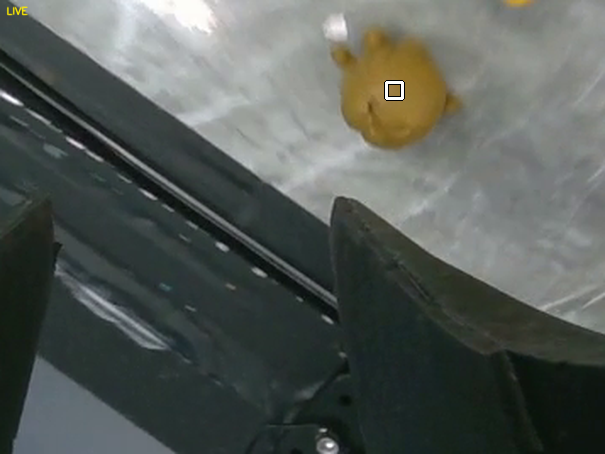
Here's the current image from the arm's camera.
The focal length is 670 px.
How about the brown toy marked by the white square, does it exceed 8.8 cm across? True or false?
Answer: false
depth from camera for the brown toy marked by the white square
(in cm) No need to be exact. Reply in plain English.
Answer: Seen from the camera, the brown toy marked by the white square lies at a depth of 22 cm.
